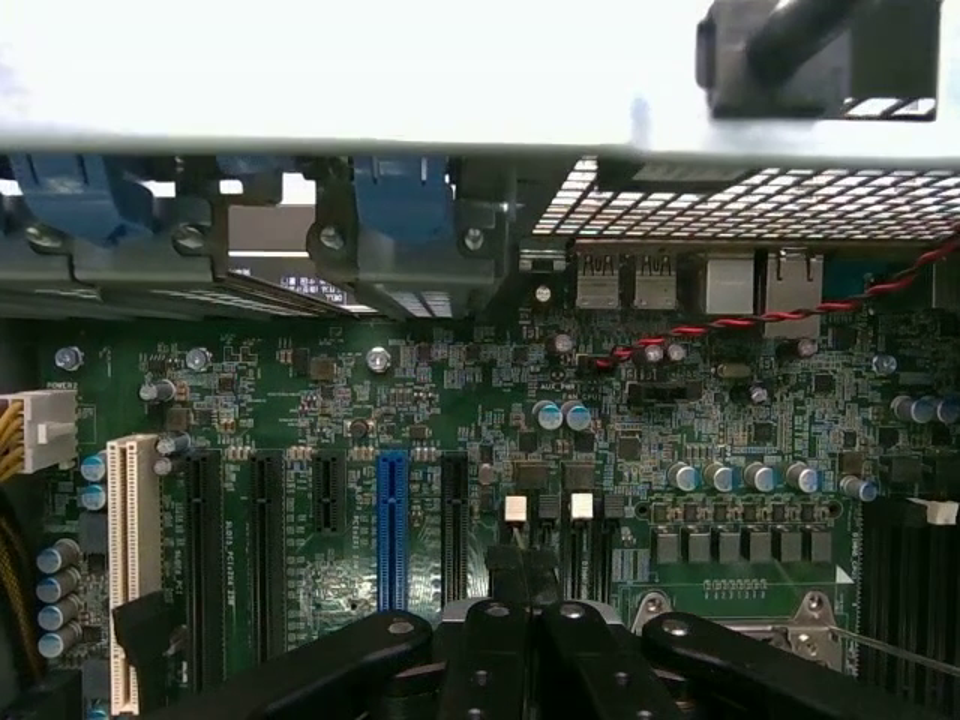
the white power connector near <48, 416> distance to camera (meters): 0.177
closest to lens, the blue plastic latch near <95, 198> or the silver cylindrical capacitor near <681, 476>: blue plastic latch
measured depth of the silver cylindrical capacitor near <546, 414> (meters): 0.188
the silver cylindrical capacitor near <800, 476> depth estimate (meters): 0.192
